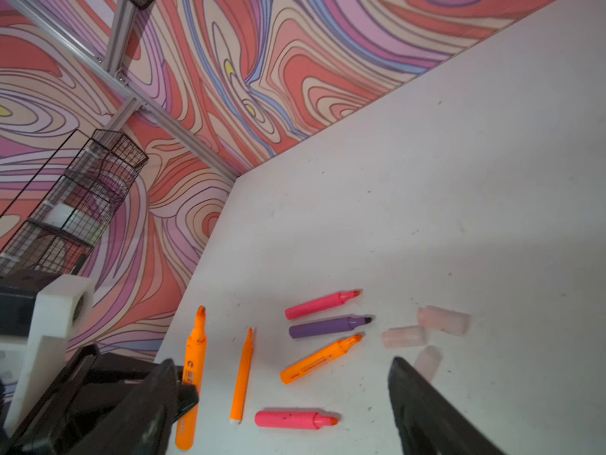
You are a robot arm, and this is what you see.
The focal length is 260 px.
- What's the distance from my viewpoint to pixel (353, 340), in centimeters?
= 28.9
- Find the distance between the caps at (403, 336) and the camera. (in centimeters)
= 26.4
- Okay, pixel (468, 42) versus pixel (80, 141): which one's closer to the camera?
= pixel (468, 42)
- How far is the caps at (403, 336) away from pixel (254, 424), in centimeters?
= 22.4
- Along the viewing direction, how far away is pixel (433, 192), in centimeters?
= 33.0
